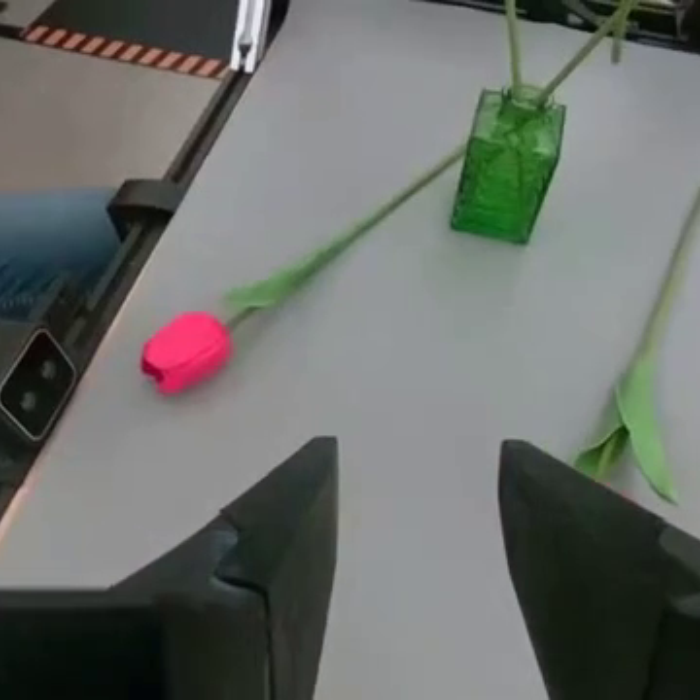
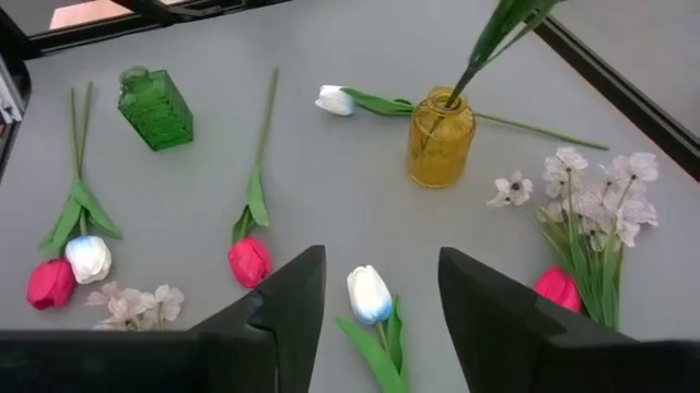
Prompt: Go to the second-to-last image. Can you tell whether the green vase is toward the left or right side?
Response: right

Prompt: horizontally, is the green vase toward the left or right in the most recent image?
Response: left

